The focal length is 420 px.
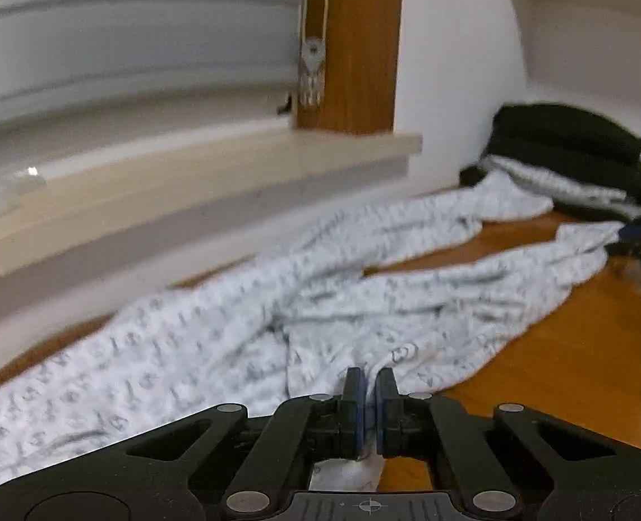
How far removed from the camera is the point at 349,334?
0.288 m

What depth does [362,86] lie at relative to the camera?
1.574ft

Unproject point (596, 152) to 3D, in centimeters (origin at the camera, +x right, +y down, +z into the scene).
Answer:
(50.0, -20.7, 63.1)

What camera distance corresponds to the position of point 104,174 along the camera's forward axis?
0.359 m

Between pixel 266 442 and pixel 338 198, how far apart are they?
468 mm

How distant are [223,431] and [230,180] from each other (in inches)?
12.05

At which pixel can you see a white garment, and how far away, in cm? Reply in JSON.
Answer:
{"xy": [249, 342], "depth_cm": 27.1}

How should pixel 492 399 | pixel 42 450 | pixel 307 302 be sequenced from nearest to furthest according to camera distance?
pixel 42 450, pixel 492 399, pixel 307 302

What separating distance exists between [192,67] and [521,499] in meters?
0.454

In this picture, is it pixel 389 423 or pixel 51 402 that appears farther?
pixel 51 402

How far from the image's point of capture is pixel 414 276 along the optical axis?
0.376 m

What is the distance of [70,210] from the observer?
270mm

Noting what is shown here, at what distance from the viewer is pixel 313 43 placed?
47.0 centimetres

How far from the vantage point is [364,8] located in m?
0.432

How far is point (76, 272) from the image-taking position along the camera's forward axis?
31.8 centimetres

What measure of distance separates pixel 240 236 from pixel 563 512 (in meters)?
0.415

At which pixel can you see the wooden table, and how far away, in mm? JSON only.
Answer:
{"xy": [586, 359], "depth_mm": 280}

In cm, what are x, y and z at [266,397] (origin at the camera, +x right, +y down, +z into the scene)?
(-3.2, 7.8, 23.1)

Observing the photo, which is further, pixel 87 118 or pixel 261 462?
pixel 87 118

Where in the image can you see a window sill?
[137,196]
